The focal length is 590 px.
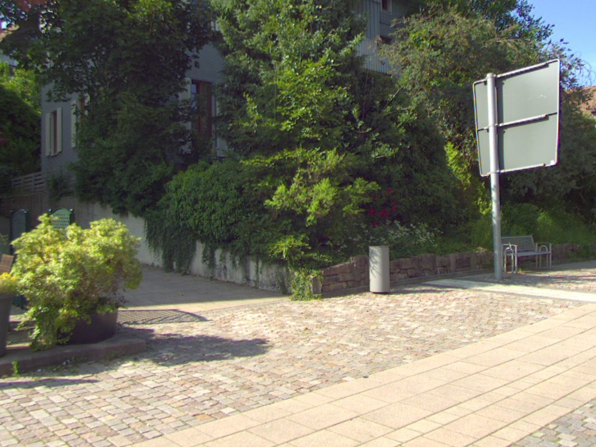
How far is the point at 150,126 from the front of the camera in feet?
47.8

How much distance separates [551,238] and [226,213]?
10.4 metres

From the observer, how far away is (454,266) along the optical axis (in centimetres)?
1272

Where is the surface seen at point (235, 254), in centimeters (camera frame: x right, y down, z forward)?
(-124, 59, 1152)

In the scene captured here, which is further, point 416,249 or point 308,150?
point 416,249

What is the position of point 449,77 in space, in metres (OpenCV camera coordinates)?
(4.78, -4.45, 18.49)

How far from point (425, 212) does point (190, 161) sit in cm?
594

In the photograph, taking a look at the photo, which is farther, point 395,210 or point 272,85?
point 395,210

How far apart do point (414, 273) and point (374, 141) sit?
3385mm

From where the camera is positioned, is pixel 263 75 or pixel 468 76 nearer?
pixel 263 75

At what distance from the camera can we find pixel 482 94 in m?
12.7

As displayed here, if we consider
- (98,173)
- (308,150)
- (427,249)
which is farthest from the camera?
(98,173)

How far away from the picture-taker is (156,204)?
13.6m

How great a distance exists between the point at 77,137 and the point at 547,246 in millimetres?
12647

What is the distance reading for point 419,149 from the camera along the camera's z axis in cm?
1446

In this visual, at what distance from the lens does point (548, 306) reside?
8.73 meters

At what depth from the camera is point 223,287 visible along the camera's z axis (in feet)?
35.7

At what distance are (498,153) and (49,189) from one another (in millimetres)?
14175

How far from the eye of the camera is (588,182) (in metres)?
20.9

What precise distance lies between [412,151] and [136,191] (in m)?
6.67

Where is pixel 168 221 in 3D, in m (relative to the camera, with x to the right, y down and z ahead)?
(-2.97, -0.06, 13.31)

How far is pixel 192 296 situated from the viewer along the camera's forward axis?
9.95m

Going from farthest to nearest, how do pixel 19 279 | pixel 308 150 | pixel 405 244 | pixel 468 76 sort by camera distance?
pixel 468 76, pixel 405 244, pixel 308 150, pixel 19 279
